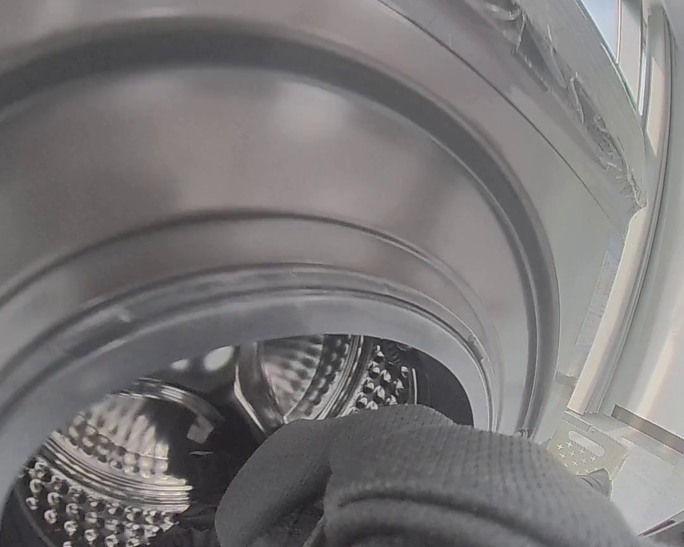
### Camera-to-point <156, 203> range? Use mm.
84 millimetres

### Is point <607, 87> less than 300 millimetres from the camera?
yep

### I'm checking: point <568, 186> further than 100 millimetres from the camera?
yep

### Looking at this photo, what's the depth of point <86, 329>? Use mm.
77 millimetres

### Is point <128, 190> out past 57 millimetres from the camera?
yep

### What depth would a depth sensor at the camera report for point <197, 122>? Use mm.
83 millimetres

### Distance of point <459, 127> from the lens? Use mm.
121 millimetres

